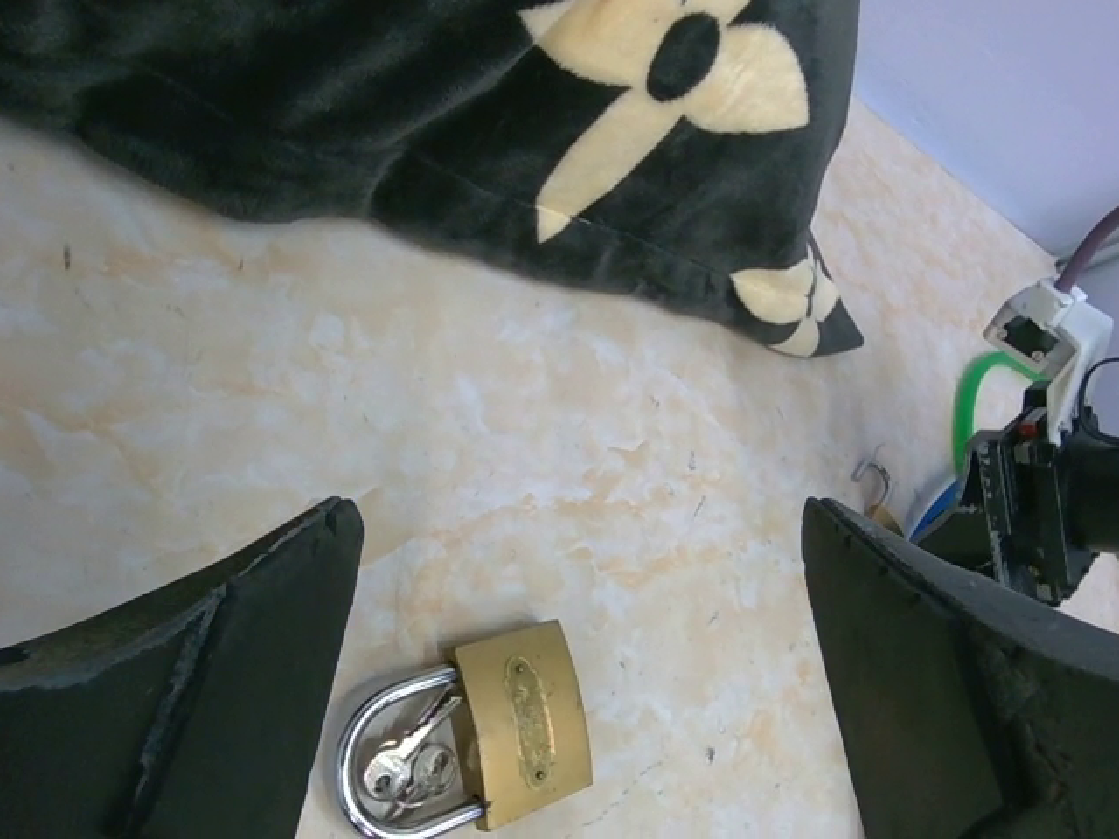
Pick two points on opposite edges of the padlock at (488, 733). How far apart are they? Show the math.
Actual size: about 9.4 cm
Edges: (339, 777), (582, 707)
Apparent size = sqrt((582 - 339)^2 + (777 - 707)^2) = 253 px
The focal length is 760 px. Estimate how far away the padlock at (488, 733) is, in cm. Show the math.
Distance = focal length * actual size / apparent size = 760 * 9.4 / 253 = 28.2 cm
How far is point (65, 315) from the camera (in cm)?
24.8
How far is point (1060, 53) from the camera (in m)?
0.660
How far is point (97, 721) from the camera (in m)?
0.065
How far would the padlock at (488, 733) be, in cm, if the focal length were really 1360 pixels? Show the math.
Distance = focal length * actual size / apparent size = 1360 * 9.4 / 253 = 50.5 cm
